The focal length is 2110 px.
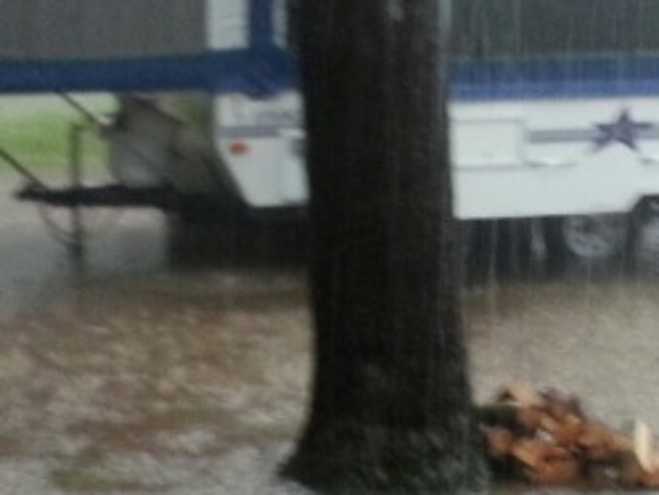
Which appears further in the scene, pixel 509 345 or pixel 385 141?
pixel 509 345

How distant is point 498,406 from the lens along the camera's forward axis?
8307 millimetres

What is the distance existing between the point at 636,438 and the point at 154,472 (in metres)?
1.90

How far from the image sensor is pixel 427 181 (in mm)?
7364

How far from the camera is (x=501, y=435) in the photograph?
806cm

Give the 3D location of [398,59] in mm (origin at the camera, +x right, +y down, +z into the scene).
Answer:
(237, -647, 7287)

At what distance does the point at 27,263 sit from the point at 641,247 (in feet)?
12.3

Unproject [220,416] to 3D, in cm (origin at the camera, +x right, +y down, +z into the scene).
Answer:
(-47, 74, 931)

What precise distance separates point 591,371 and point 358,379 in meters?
3.15

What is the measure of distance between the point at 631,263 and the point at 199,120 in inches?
112

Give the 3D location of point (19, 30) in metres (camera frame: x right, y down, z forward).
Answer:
(-1.47, -1.03, 10.20)

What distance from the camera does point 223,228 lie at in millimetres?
12668

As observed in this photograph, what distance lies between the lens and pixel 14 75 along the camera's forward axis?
10.3 meters

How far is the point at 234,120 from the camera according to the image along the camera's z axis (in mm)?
11737

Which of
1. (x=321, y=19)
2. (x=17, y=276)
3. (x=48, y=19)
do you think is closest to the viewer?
(x=321, y=19)

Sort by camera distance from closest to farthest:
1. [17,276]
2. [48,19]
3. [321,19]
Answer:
1. [321,19]
2. [48,19]
3. [17,276]

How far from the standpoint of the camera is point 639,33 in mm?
12321

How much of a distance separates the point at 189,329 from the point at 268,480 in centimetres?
326

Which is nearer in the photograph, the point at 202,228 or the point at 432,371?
the point at 432,371

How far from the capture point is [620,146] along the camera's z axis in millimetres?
12250

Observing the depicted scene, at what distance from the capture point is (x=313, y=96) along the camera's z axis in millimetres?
7396

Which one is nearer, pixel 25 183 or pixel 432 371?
pixel 432 371

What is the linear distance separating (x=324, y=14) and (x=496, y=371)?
3413 mm
